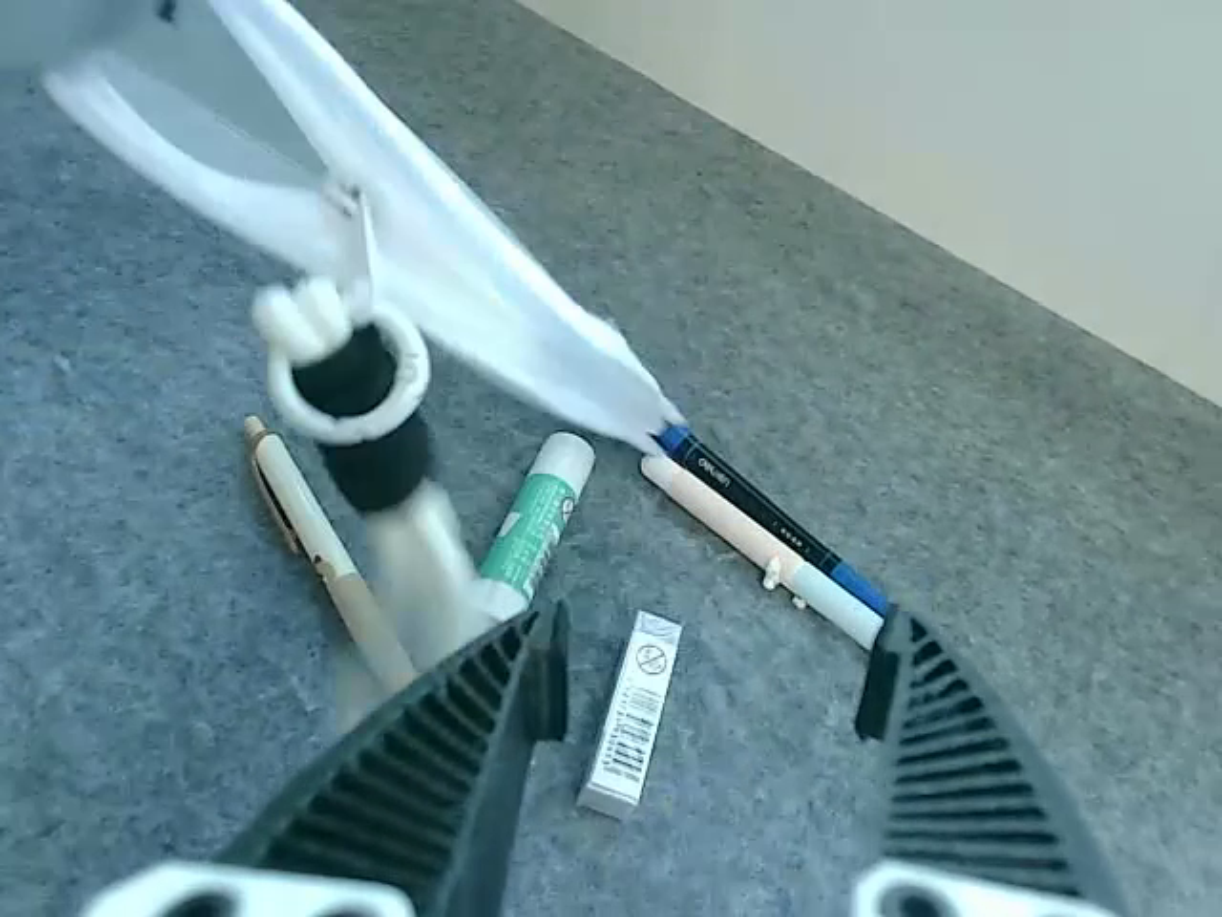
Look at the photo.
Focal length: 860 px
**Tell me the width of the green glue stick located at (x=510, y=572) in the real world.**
1.9 cm

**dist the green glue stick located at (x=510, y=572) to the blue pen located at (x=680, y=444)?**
9.3 cm

